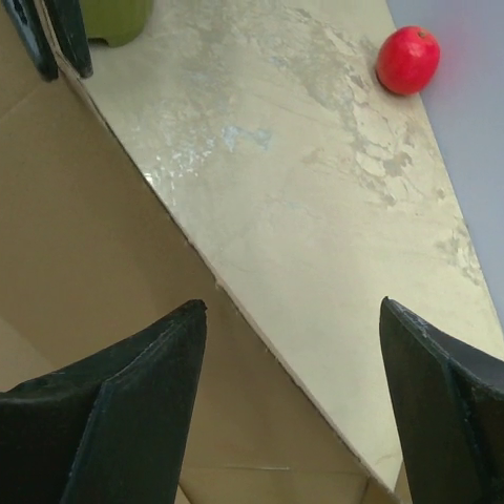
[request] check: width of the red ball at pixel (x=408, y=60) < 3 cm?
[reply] no
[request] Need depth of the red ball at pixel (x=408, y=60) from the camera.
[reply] 498 mm
